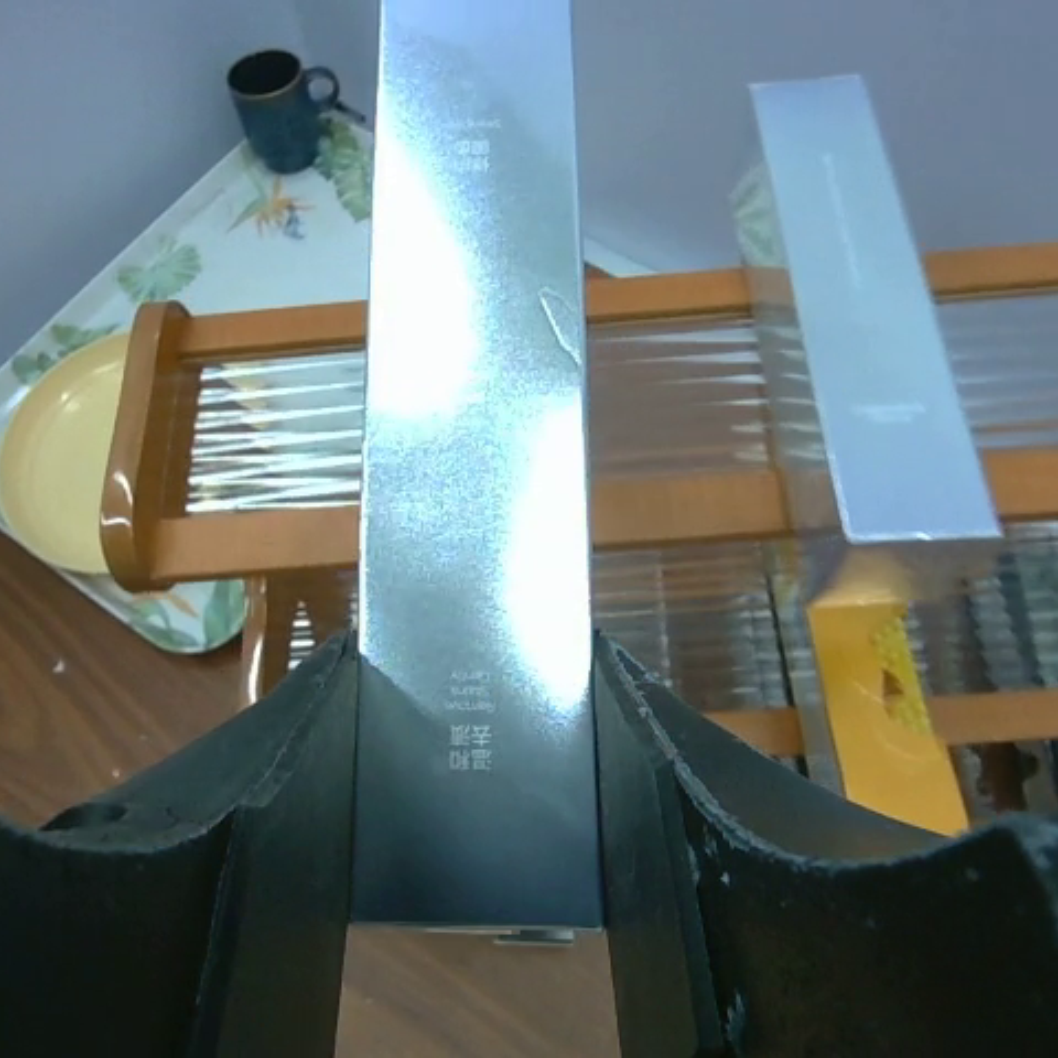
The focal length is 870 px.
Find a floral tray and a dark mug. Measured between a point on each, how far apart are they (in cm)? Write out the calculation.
Floral tray: pixel (254, 241), depth ~ 72.0 cm
Dark mug: pixel (270, 82), depth ~ 71.9 cm
Offset in the image plane ~ 13.4 cm
Depth offset = 72.0 - 71.9 = 0.1 cm
Distance = sqrt(offset in the image plane**2 + depth offset**2) = sqrt(13.4**2 + 0.1**2) = 13.4 cm
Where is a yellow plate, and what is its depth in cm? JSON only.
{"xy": [54, 457], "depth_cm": 62.3}
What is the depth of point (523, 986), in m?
0.47
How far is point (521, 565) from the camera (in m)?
0.14
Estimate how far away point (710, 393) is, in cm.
28.7
